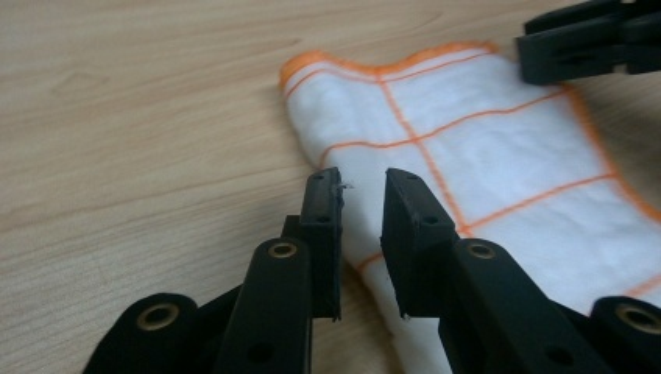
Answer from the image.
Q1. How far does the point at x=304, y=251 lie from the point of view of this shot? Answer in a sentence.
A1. From where the picture was taken, the point at x=304, y=251 is about 2.8 inches away.

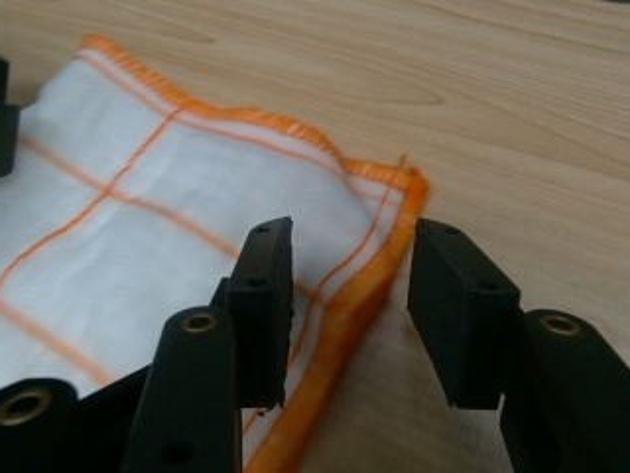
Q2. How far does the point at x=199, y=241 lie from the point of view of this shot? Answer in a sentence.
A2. From where the picture was taken, the point at x=199, y=241 is about 4.6 inches away.

